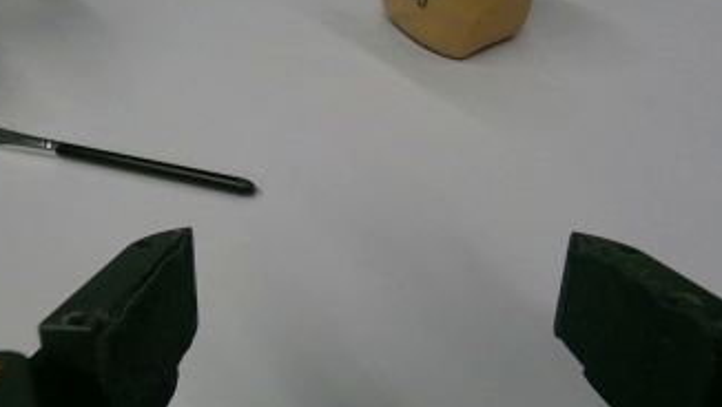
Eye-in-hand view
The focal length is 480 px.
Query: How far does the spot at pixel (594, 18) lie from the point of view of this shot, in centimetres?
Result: About 29.4 centimetres.
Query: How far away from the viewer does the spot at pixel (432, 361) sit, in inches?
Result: It's roughly 6.3 inches from the lens.
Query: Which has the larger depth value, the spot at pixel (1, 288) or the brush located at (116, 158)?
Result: The more distant is the brush located at (116, 158).
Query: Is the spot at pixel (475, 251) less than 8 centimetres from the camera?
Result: No
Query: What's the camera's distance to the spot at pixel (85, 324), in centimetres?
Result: Around 6.1 centimetres.
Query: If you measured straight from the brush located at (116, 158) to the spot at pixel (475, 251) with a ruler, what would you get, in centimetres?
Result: approx 16.9 centimetres
